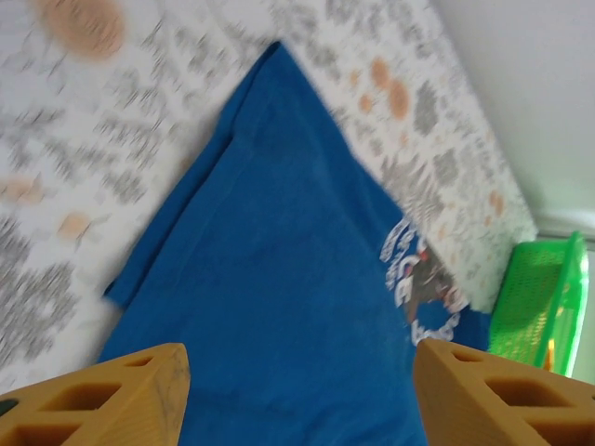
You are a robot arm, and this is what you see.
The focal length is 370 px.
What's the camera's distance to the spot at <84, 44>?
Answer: approx. 18.3 cm
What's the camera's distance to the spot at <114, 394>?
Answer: approx. 6.6 cm
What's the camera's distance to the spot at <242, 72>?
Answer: approx. 24.8 cm
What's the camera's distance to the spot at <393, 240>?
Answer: approx. 39.4 cm
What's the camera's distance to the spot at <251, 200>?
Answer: approx. 25.5 cm
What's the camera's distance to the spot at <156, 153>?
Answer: approx. 21.4 cm
